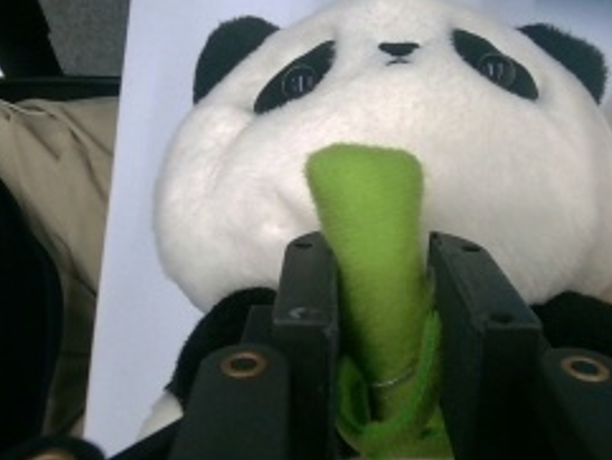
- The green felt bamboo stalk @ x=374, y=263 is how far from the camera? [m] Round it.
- 0.09m
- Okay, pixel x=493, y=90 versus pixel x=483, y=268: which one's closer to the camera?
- Pixel x=483, y=268
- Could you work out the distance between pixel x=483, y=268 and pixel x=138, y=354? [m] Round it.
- 0.17m
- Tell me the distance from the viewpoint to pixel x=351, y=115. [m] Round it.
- 0.11m
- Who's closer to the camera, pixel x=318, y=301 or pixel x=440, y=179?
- Pixel x=318, y=301
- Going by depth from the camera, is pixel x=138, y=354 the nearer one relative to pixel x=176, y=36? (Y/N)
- Y
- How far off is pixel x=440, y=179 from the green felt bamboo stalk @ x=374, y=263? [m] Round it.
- 0.03m
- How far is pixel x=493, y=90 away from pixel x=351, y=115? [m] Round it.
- 0.04m
